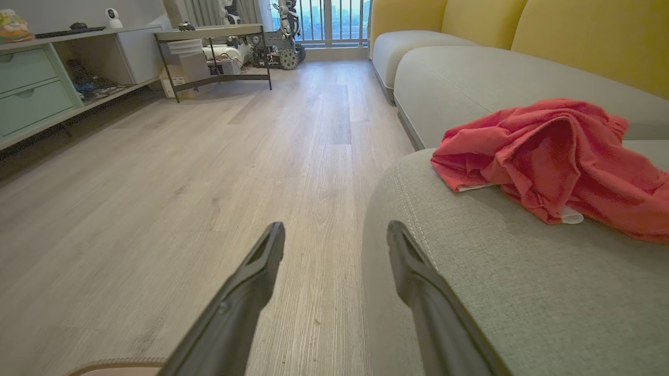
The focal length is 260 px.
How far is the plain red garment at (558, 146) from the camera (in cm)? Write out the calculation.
True size ≈ 10.8 cm
Edge pixels: (546, 222), (567, 99)
Size in pixels = √((567 - 546)² + (222 - 99)²) = 125 px
Depth = focal length × true size / size in pixels = 260 × 10.8 / 125 = 22.5 cm
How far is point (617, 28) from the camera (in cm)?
77.0
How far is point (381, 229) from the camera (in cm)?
33.4
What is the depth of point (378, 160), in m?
1.11
